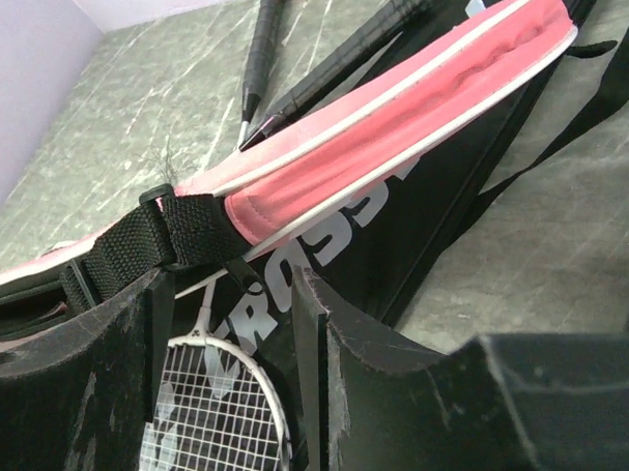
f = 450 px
how far till the fingertips are even with the black strap seen at 622,75
A rough figure will do.
16 cm
Relative to the gripper, how far over to the left or right is the white-framed racket seen at 216,430? A rough figure will do.
Left: 2 cm
Could you estimate how far the white-framed racket seen at 216,430 is from the camera? A rough figure will do.
33 cm
The black strap seen at 622,75, left of the hand or right of it?
Right
